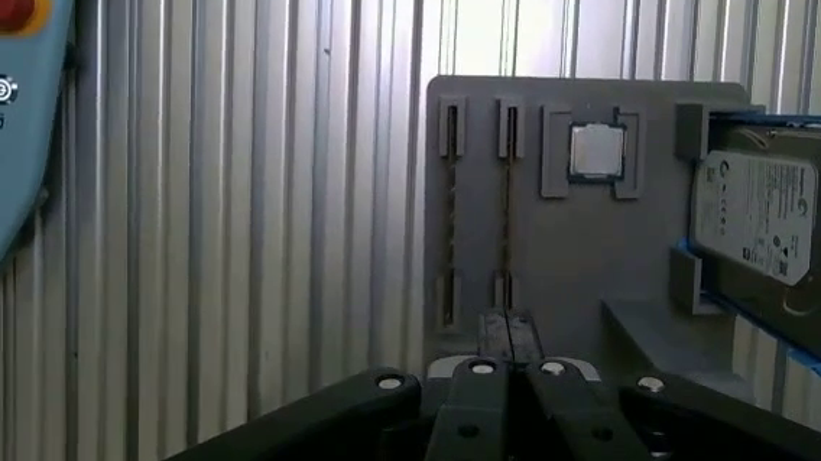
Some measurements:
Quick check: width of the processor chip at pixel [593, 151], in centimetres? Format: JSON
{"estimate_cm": 3.4}
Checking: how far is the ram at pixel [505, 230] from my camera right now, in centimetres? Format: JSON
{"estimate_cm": 36.7}
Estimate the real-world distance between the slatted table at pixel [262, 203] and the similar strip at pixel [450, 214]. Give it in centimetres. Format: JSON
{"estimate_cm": 12.1}
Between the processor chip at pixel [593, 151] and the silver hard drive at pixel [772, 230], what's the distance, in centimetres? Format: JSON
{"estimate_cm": 11.1}
